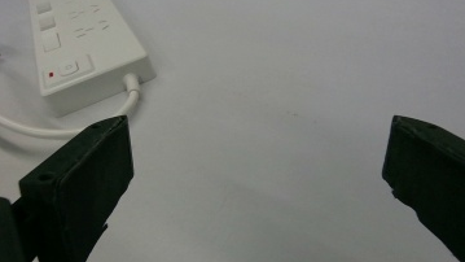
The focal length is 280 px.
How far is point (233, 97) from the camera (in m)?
0.223
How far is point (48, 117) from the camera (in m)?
0.225
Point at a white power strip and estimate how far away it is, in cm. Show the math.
Pixel: (90, 51)
Edge pixels: (37, 60), (125, 23)
Apparent size = sqrt((125 - 37)^2 + (60 - 23)^2) = 95 px
Real size: about 8.2 cm
Depth = focal length * real size / apparent size = 280 * 8.2 / 95 = 24.2 cm
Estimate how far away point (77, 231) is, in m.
0.065
